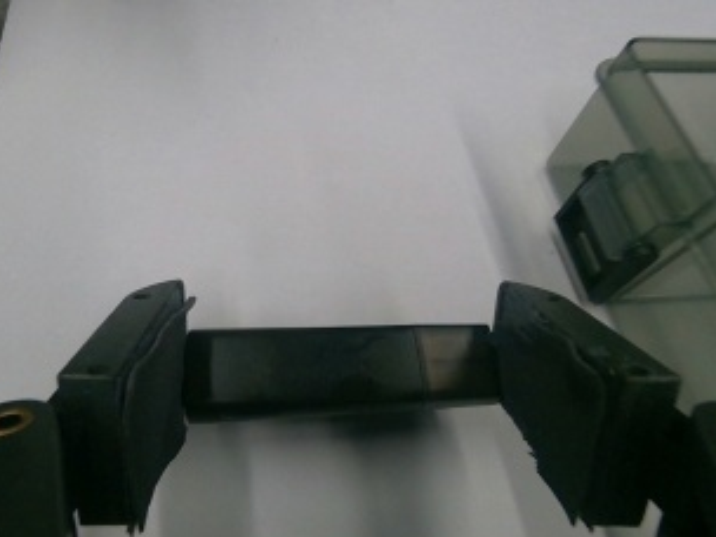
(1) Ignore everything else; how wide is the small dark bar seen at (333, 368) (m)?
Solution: 0.014 metres.
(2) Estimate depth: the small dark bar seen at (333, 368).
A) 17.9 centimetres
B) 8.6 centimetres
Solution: B
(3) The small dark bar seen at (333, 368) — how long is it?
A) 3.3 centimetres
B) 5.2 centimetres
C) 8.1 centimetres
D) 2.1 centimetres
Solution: B
